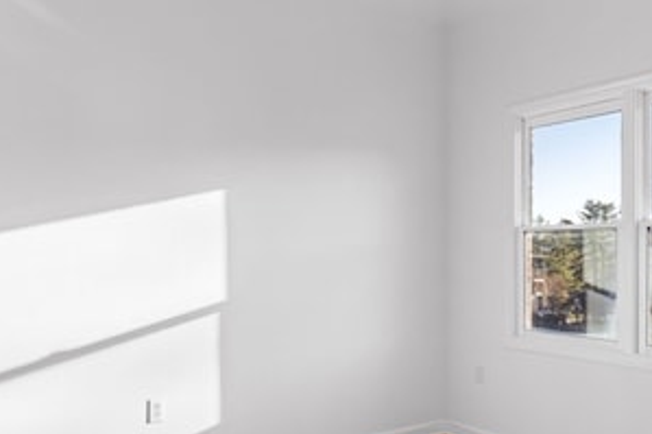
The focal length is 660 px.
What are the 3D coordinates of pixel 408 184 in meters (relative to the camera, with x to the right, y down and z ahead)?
(0.54, -0.20, 4.19)

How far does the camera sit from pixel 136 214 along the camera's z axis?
3175mm

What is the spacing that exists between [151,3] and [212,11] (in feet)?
1.04

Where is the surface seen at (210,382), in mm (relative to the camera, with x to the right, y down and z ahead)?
(-585, 853, 3342)

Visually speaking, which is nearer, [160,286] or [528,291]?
[160,286]

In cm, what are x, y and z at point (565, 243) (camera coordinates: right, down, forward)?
(138, 16, 370)

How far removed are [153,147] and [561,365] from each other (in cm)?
247

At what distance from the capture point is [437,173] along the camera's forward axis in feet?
14.2

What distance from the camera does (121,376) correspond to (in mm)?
3090

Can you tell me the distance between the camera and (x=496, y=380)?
12.9 ft

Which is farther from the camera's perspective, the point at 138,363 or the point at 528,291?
the point at 528,291

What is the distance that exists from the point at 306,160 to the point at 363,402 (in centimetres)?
149

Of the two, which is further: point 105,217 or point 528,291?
point 528,291

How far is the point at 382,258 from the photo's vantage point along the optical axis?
4.04 meters

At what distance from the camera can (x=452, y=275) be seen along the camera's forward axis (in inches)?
169

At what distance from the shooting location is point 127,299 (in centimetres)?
313

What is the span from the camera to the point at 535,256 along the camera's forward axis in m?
3.87

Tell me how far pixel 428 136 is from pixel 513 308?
1242 millimetres

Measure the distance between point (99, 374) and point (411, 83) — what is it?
254cm

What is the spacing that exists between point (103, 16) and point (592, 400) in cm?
311

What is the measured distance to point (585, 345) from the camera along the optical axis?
3.46 m
